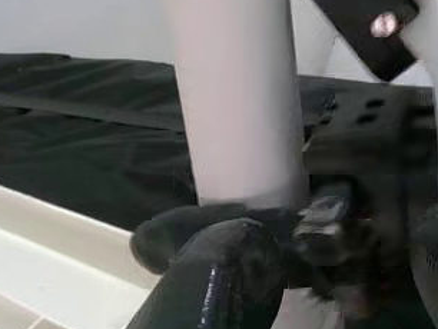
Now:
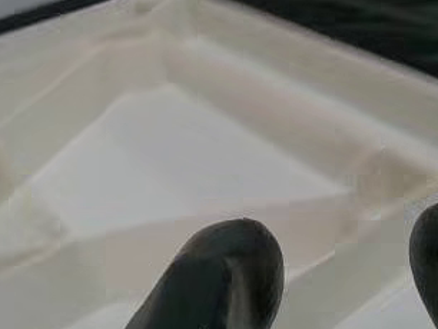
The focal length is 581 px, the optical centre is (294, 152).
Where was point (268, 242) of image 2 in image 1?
on the gripper
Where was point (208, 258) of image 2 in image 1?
on the gripper
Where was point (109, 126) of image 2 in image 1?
out of view
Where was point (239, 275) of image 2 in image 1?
on the gripper
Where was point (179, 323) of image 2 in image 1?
on the gripper
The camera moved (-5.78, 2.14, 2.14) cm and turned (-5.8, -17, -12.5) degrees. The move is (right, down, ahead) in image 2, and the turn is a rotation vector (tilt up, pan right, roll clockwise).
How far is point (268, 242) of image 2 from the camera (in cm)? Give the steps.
In image 1: it moves with the camera, so can't triangulate
Depth by eye: about 9.5 cm
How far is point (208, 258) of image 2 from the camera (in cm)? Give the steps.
In image 1: it moves with the camera, so can't triangulate
Depth by eye: about 8.0 cm
